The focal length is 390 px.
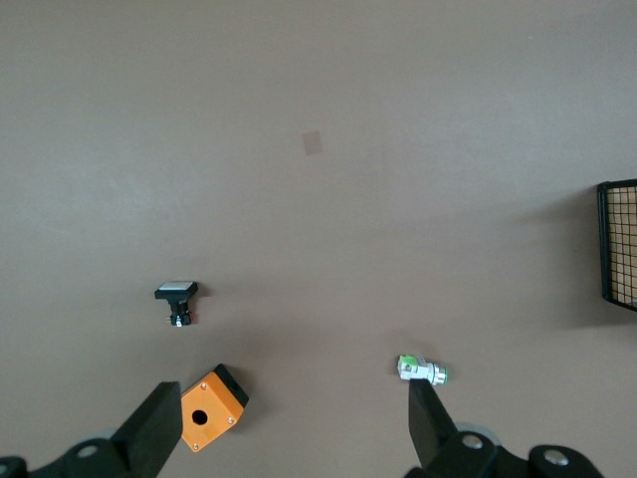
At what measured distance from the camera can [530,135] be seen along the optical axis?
498mm

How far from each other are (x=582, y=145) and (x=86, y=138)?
2.224 ft

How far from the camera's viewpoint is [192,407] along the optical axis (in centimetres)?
50.9

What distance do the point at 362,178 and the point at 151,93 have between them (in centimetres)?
31.6

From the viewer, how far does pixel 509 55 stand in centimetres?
49.0

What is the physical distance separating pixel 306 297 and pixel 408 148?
24.7cm

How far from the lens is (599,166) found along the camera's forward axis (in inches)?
19.51

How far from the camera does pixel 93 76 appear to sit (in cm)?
53.7

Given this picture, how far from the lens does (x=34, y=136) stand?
55.4cm

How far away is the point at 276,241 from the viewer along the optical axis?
0.541m

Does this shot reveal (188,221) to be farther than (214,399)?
Yes

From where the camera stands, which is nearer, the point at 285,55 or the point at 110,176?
the point at 285,55

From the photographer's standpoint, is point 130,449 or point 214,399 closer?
point 130,449

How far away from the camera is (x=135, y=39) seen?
1.729 ft

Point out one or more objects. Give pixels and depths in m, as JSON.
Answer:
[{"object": "green-capped white switch", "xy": [422, 370], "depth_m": 0.512}, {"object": "orange box", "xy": [211, 407], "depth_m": 0.506}]

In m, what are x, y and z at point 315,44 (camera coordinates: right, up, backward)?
(-0.009, 0.263, -0.508)

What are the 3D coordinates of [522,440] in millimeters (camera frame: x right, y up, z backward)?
(285, -280, -543)

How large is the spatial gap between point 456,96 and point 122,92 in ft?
1.497
